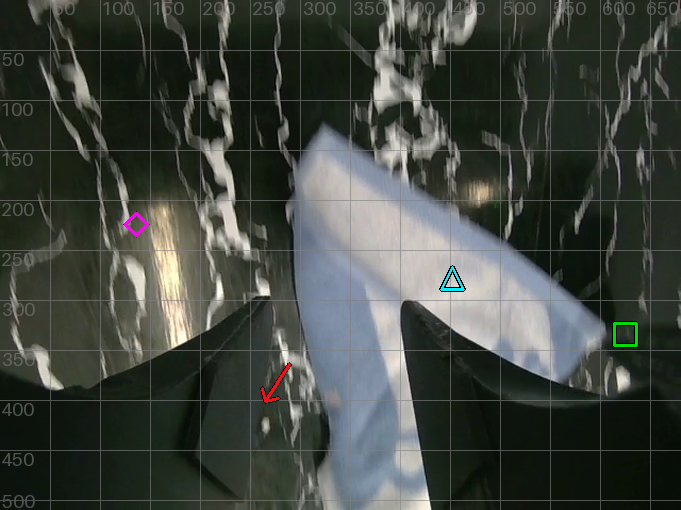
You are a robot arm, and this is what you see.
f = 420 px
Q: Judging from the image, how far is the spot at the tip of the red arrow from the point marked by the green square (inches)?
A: 10 inches.
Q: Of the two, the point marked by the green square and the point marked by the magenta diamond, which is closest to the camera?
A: The point marked by the magenta diamond.
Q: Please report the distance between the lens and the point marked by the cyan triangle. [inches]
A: 10 inches.
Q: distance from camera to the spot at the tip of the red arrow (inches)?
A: 10 inches.
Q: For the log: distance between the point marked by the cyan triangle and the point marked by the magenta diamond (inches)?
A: 7 inches.
